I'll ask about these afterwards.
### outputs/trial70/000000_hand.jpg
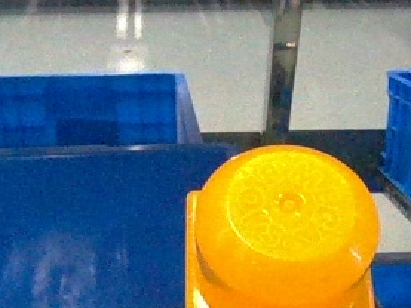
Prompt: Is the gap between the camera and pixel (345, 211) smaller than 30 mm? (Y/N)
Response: N

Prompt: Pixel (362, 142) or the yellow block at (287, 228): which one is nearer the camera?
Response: the yellow block at (287, 228)

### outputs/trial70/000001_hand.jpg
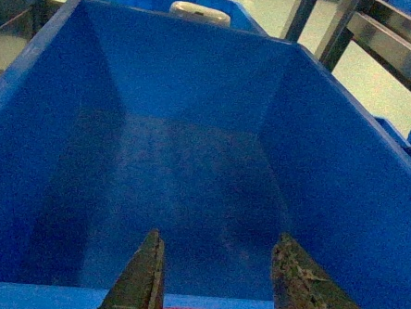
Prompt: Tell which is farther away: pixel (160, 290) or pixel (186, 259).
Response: pixel (186, 259)

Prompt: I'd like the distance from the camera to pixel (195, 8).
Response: approximately 804 mm

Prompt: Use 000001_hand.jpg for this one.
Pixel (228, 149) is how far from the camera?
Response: approximately 606 mm

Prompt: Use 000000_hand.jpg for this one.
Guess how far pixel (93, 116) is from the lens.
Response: approximately 960 mm

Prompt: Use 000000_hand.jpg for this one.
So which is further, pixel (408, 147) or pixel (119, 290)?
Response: pixel (408, 147)

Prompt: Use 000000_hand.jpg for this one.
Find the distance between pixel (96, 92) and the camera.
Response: approximately 952 mm

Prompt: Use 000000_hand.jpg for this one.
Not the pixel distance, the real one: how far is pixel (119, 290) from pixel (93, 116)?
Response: approximately 448 mm

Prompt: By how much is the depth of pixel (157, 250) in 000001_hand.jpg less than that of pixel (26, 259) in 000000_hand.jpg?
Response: 459 mm

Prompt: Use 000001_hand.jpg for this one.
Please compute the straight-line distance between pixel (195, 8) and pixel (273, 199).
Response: approximately 480 mm

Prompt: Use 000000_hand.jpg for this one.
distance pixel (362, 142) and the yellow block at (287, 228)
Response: approximately 977 mm

